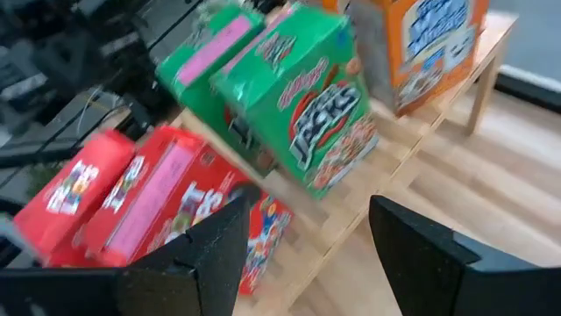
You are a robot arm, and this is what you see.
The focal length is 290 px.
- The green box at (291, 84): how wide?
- 7.1 cm
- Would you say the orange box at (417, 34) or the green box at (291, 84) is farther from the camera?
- the orange box
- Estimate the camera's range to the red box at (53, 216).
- 14.9 cm
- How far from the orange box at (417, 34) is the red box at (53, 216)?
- 23.2 cm
